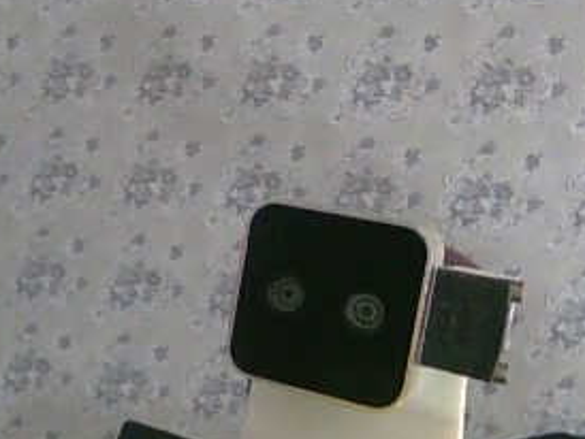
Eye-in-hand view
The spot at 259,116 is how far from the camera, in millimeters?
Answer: 680 mm
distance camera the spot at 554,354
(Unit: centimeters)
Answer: 66.4 cm
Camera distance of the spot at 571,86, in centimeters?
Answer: 65.1 cm
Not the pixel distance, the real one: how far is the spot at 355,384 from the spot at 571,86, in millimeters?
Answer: 514 mm
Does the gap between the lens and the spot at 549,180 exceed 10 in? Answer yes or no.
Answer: Yes
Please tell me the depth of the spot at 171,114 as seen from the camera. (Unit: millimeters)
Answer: 689 mm
